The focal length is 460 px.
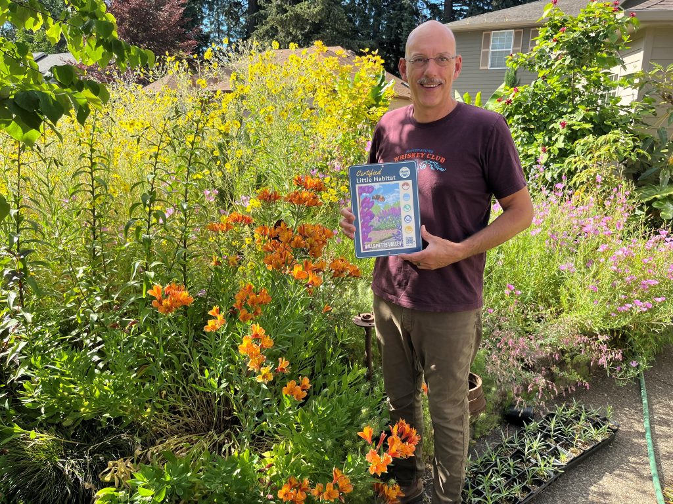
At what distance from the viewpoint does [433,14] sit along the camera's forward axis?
1200 inches

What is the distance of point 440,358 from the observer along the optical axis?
1.80 metres

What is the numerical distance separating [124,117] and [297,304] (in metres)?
2.76

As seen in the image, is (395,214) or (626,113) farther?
(626,113)

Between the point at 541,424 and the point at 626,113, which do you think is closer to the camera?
the point at 541,424

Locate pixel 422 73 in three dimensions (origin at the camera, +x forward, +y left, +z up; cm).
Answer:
(171, -32, 67)

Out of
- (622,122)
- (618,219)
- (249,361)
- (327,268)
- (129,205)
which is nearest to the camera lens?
(249,361)

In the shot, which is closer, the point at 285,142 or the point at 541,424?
the point at 541,424

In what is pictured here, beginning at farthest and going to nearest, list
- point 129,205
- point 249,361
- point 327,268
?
point 129,205
point 327,268
point 249,361

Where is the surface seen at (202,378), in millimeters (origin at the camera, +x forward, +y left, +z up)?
(1872, 553, -523)

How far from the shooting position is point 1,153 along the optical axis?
2523 millimetres

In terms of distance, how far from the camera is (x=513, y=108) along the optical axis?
673cm

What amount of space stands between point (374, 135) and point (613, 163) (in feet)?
17.4

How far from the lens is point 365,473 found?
1.64 meters

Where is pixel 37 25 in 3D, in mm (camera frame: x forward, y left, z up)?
(1605, 1054, 801)

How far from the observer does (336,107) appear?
4172 mm

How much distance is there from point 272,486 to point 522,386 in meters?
2.12

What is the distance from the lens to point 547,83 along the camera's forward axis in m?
6.56

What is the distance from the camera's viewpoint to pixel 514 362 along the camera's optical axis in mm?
2994

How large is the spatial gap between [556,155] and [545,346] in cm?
385

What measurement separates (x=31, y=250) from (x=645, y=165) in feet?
23.8

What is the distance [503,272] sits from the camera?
12.6 feet

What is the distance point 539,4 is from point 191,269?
19280 mm
